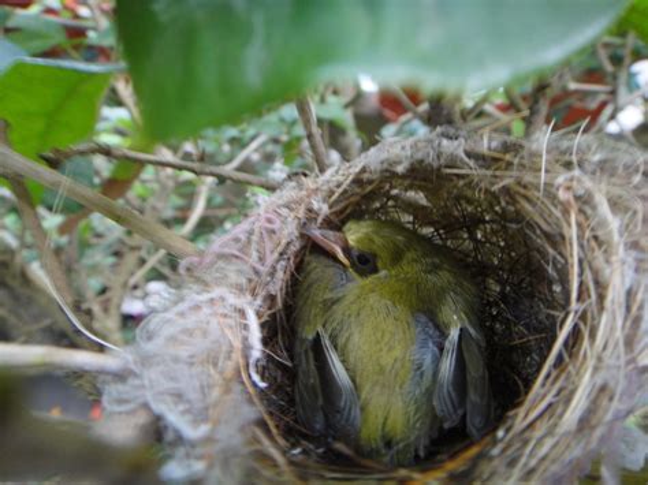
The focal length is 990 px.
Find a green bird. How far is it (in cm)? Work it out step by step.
Location: (387, 343)
Edge pixels: (357, 220), (414, 458)
Size in pixels = √((414 − 357)² + (458 − 220)²) = 245 px
Actual size ≈ 5.8 cm
Distance = focal length × actual size / size in pixels = 990 × 5.8 / 245 = 23.4 cm
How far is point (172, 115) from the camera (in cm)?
14.4
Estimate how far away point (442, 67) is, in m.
0.135
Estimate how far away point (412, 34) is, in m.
0.138
